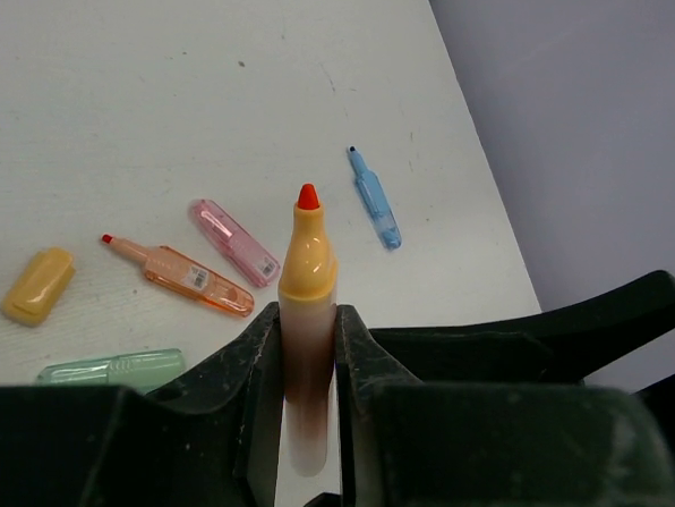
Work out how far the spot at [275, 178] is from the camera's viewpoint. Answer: 0.405 m.
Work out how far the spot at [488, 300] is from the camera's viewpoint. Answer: 0.570 m.
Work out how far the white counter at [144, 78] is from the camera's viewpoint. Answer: 0.348 m.
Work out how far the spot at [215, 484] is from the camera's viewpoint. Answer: 0.067 m.
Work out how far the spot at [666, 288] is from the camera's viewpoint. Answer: 0.159 m.
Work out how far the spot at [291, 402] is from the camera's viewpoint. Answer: 0.140 m.
